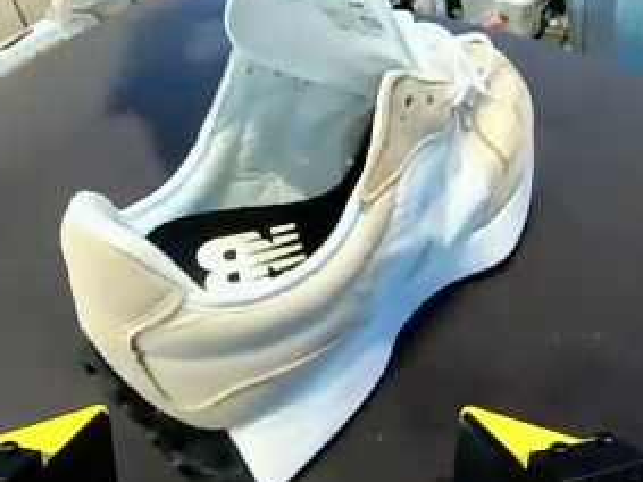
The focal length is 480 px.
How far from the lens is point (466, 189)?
7.64 inches

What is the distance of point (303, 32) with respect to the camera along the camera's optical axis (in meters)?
0.18

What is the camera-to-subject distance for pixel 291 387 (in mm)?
159

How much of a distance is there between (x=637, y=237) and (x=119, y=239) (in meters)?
0.25

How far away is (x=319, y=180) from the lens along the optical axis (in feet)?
0.69

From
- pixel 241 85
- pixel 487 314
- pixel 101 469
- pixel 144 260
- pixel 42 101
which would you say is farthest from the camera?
pixel 42 101

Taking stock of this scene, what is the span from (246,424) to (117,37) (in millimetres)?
773

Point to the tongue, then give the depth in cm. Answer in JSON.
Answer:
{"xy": [326, 19], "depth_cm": 17.1}

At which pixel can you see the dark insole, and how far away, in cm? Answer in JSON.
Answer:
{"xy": [246, 258], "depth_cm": 17.6}

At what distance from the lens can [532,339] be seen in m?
0.20

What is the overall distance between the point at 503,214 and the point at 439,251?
2.03 inches

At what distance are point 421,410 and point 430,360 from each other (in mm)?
25

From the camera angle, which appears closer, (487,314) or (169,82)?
(487,314)

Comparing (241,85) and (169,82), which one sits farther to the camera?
(169,82)

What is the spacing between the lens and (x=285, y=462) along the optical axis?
16.6cm

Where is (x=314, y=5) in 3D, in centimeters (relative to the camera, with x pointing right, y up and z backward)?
(-0.1, 8.8, -16.6)

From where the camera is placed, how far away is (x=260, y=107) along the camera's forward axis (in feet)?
0.63

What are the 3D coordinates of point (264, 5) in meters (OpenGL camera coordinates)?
(-0.020, 0.089, -0.166)

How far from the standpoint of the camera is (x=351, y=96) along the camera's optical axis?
0.655 ft
